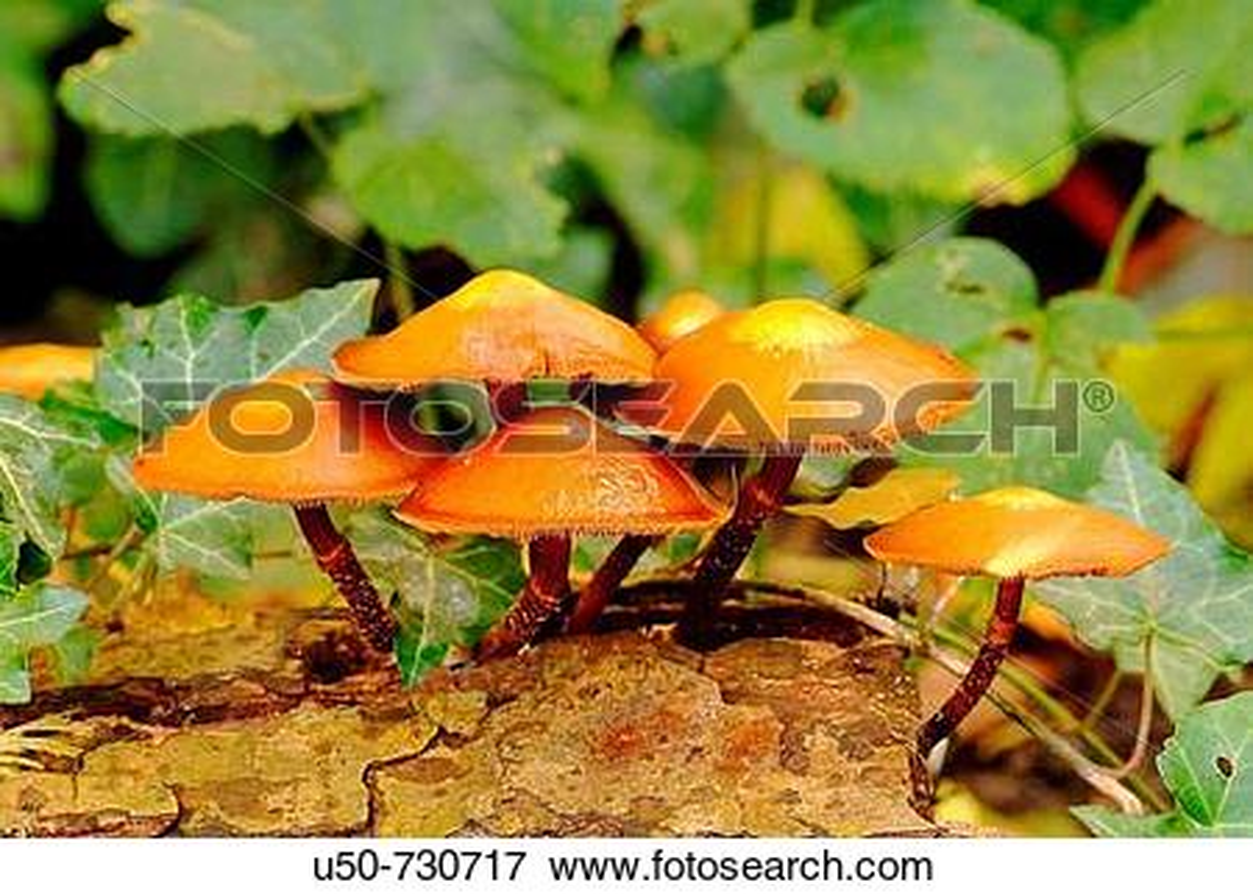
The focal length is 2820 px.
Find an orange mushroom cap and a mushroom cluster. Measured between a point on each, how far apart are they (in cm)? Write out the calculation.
Orange mushroom cap: at (792, 377), depth ~ 38.3 cm
Mushroom cluster: at (619, 455), depth ~ 38.2 cm
Difference in the image plane ~ 2.6 cm
Depth difference = 38.3 - 38.2 = 0.1 cm
Straight-line distance = sqrt(difference in the image plane**2 + depth difference**2) = sqrt(2.6**2 + 0.1**2) = 2.6 cm
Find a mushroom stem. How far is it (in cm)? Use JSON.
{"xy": [736, 544], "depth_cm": 41.5}
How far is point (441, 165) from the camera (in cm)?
58.9
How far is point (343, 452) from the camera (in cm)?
38.3
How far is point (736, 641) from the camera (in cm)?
43.1
